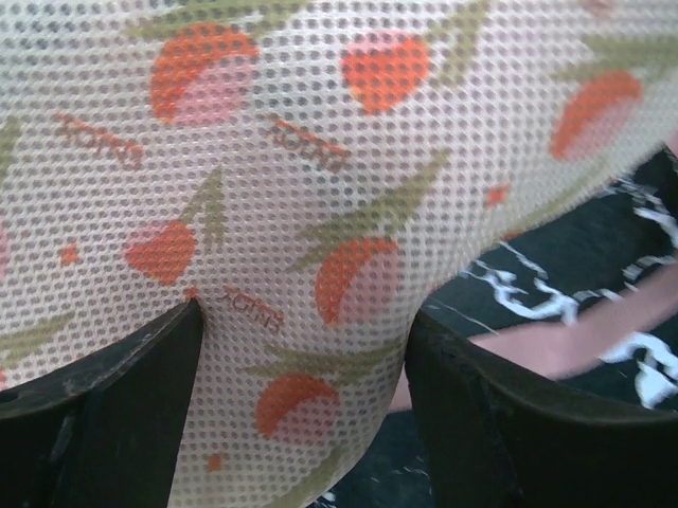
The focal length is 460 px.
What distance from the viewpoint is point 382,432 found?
185mm

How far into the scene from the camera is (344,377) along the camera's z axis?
126mm

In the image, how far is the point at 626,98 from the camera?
0.396ft

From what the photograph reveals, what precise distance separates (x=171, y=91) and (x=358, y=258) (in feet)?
0.198

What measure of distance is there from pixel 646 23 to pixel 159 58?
0.384 ft

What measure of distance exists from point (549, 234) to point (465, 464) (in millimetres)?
113

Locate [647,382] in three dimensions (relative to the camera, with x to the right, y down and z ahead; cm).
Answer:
(12.6, 5.3, 19.5)

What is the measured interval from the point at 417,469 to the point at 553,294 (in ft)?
0.293

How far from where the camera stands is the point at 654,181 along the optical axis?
176 mm

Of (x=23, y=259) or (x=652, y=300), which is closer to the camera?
(x=23, y=259)

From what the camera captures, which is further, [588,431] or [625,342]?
[625,342]

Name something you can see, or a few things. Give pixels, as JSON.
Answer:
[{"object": "mesh fabric", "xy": [288, 212]}]

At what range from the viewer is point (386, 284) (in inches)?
4.64

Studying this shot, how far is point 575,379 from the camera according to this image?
0.191m

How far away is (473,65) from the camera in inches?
4.27

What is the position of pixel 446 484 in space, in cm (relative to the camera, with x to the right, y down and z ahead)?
(2.3, 4.9, 9.9)

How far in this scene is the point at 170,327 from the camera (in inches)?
4.49

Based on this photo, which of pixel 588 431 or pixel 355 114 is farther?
pixel 355 114
